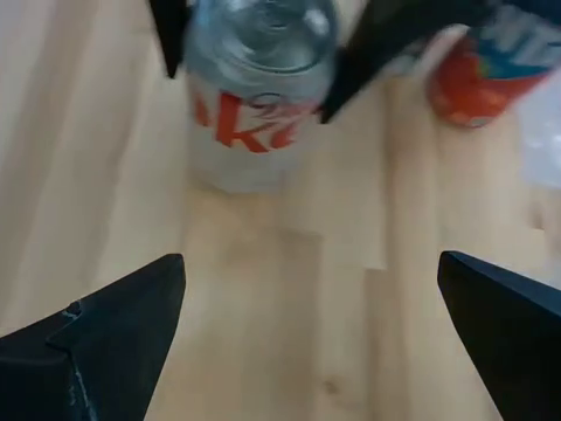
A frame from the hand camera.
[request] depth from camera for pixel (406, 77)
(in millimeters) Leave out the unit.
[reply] 310
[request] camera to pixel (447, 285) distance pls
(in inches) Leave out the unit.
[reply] 4.1
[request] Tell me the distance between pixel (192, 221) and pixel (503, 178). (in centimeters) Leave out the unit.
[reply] 23.9
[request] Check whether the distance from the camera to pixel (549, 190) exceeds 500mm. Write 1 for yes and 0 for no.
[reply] 0
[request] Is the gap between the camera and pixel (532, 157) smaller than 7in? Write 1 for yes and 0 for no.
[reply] 0
